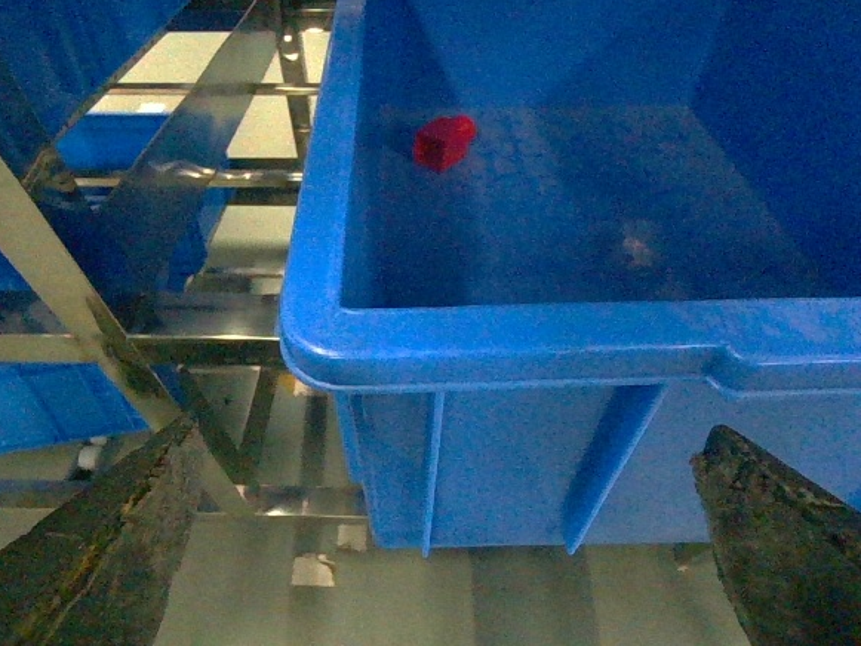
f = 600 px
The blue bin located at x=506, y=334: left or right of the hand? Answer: For the blue bin located at x=506, y=334, it's right.
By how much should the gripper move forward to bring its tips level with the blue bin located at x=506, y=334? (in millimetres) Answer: 58 millimetres ahead.
